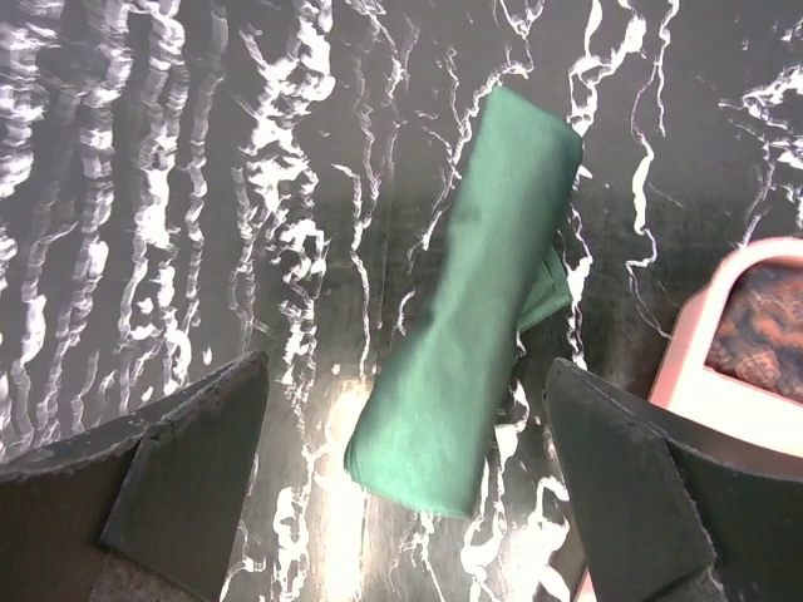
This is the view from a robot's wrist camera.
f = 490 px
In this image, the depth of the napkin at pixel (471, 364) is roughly 28.0 centimeters.
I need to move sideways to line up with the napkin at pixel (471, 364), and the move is 3.9 centimeters right.
